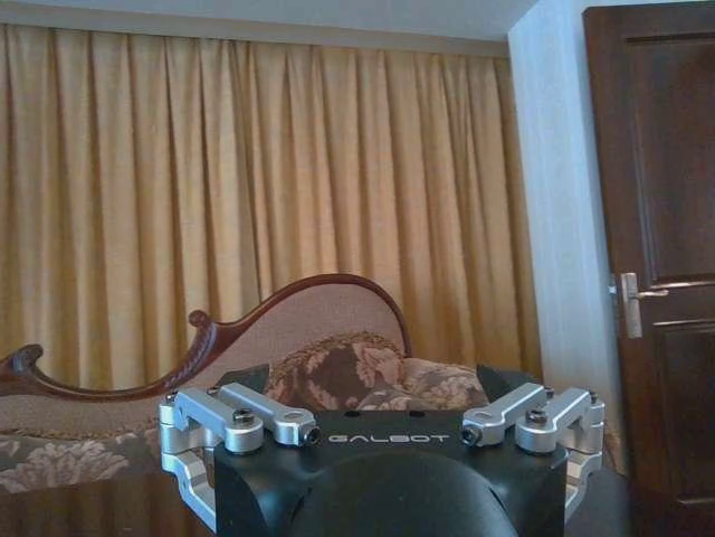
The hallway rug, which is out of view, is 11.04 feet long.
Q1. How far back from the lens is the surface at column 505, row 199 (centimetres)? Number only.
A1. 257

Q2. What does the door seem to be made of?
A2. It seems to be made of dark wood.

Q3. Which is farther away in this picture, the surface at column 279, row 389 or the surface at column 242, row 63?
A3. surface at column 242, row 63

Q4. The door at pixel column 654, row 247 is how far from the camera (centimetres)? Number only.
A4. 160

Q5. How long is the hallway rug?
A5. 11.04 feet.

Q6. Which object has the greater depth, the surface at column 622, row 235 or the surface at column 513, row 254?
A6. surface at column 513, row 254

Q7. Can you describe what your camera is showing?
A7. Past the black and silver gripper, there is an ornate sofa with floral cushions in front of long yellow curtains, with a dark brown door on the right.

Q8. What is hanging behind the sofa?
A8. Long yellow curtains.

